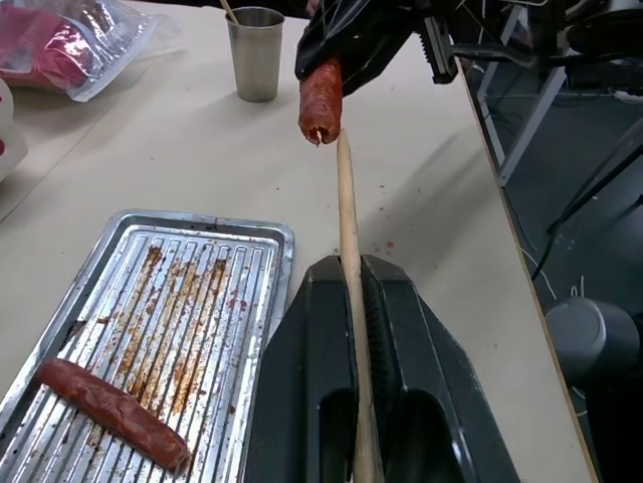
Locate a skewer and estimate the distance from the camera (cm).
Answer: (348, 226), 10 cm
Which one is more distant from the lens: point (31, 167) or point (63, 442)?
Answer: Point (31, 167)
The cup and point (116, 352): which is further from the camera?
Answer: The cup
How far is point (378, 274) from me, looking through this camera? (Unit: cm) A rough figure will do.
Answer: About 8 cm
